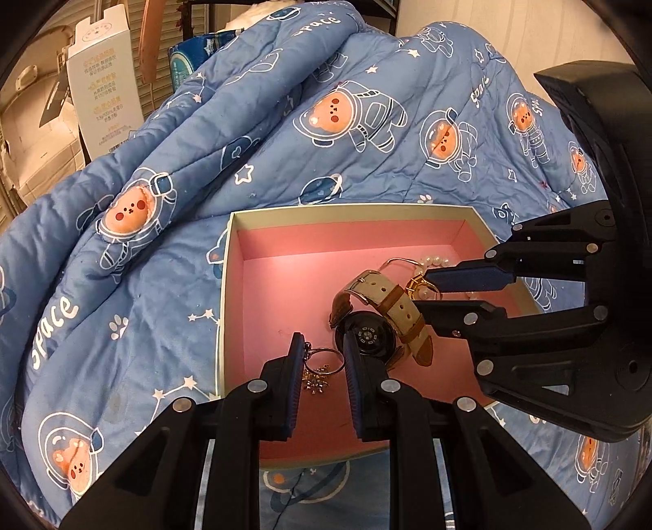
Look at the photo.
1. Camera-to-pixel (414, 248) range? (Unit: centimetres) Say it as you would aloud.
Twenty-two centimetres.
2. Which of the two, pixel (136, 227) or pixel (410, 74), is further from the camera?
Pixel (410, 74).
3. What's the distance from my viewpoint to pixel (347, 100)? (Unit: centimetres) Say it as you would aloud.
Twenty centimetres.
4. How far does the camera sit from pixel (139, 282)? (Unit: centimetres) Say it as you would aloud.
Sixteen centimetres.
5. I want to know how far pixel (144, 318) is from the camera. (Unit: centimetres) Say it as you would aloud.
Fourteen centimetres.
